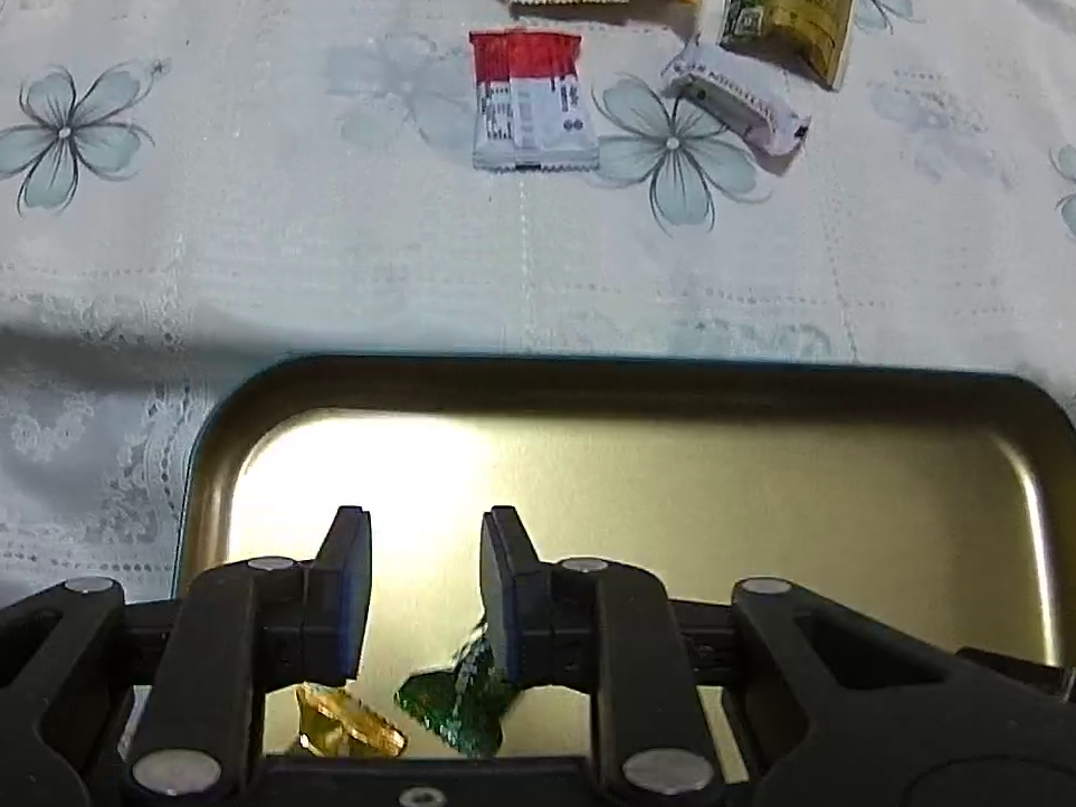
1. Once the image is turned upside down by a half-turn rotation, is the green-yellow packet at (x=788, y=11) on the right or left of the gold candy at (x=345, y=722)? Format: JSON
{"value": "left"}
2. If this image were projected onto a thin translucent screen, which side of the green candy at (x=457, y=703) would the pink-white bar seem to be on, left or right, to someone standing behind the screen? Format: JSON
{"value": "left"}
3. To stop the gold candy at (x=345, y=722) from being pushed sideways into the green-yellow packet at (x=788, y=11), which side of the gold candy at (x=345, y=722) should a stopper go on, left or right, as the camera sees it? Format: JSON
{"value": "right"}
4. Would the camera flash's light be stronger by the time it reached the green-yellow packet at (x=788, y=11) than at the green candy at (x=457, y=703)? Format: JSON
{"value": "no"}
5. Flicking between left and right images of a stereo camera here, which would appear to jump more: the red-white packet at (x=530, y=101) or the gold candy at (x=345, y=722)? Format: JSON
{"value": "the gold candy"}
